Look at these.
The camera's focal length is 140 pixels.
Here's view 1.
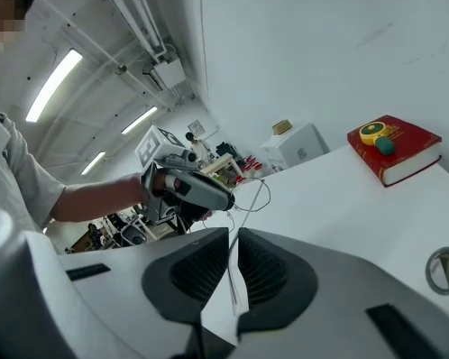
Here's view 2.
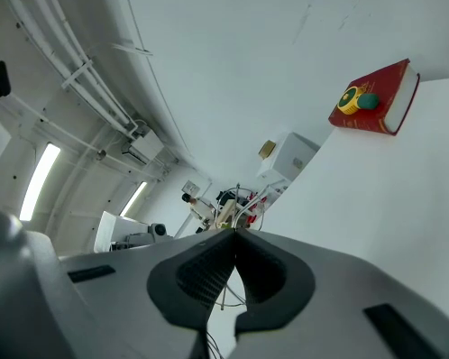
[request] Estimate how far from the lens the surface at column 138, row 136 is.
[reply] 2.40 m.
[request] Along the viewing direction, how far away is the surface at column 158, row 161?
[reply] 3.92 m.
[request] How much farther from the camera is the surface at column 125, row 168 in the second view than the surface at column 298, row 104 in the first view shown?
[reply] 2.40 m.
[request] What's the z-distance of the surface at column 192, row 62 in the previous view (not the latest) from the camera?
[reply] 2.16 m.
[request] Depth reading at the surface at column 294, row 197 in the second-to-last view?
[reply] 0.40 m.
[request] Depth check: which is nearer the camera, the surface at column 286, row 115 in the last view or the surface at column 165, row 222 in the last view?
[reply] The surface at column 286, row 115 in the last view.
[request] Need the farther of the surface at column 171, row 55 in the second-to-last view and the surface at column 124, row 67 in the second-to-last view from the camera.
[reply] The surface at column 171, row 55 in the second-to-last view.
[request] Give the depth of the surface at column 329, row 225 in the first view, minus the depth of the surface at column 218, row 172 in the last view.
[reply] -2.77 m.
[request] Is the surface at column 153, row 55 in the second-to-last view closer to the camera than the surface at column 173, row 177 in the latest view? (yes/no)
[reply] Yes.
